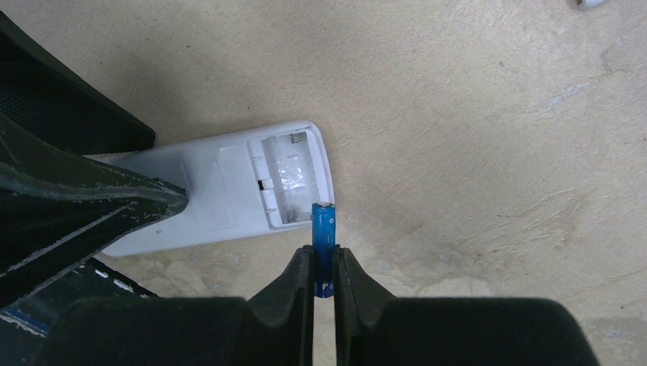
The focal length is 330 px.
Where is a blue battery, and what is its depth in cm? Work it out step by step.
Position in the image: (324, 219)
Edge pixels: (323, 203), (323, 297)
Apparent size = 297 − 203 = 94 px
Real size ≈ 3.8 cm
Depth = focal length × real size / apparent size = 330 × 3.8 / 94 = 13.3 cm
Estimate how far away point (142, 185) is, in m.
0.125
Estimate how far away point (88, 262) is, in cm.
20.1
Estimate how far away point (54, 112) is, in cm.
12.3
